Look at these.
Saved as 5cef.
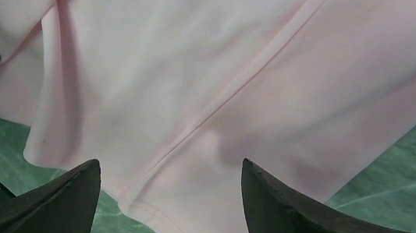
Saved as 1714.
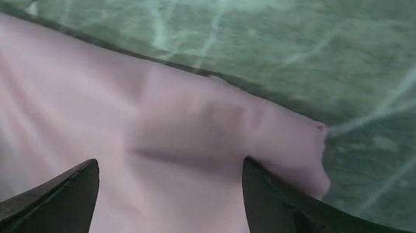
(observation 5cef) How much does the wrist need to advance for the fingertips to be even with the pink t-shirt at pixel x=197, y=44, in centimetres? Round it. Around 8 centimetres forward.
